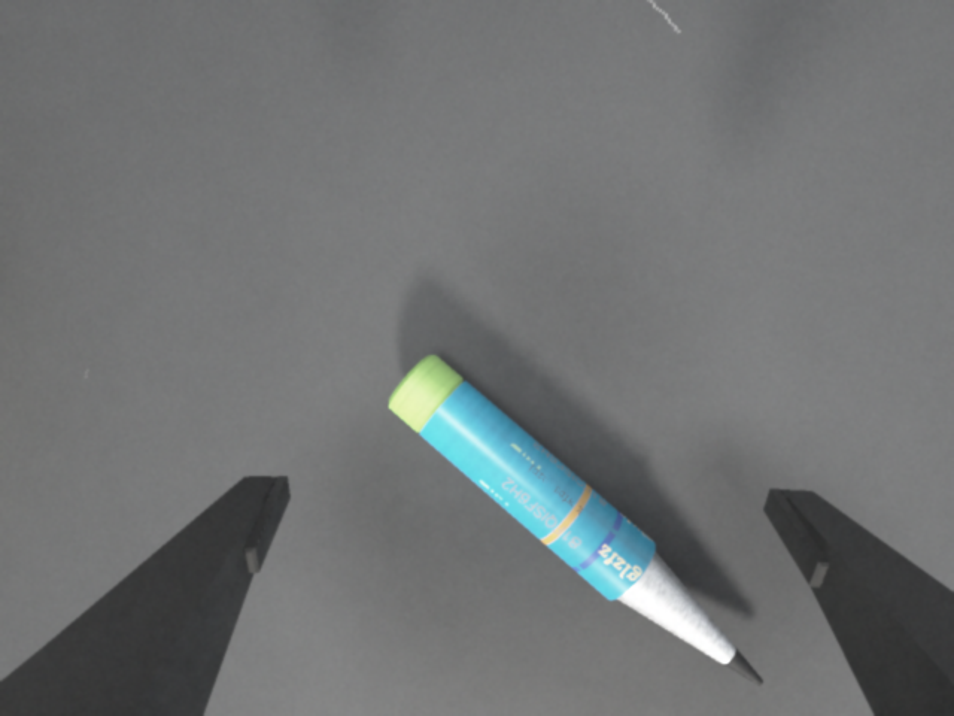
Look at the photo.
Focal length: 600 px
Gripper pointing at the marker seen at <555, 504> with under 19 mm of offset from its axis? No.
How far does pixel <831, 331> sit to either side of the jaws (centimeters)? Roughly 7.5 cm right.
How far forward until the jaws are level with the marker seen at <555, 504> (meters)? Roughly 0.029 m.
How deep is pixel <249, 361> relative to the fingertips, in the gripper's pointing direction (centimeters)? Estimated 6.9 cm.
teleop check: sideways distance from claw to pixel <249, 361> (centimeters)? That's 7.2 cm left.
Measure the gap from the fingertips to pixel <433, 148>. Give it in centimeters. Around 9.6 cm, I'd say.
